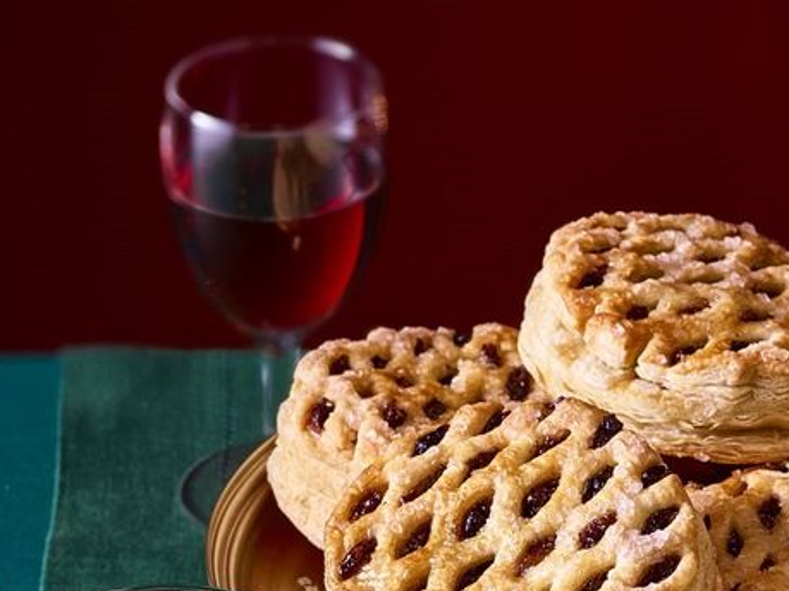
**distance from the second wine glass at <274, 198> to the point at <458, 392> (inches)?**
4.3

**How far apart are the point at <745, 517> and the point at <183, 408> in real space, point to point (inches)?**
11.6

**Find the depth of the second wine glass at <274, 198>. Report lengths in inches.**
48.3

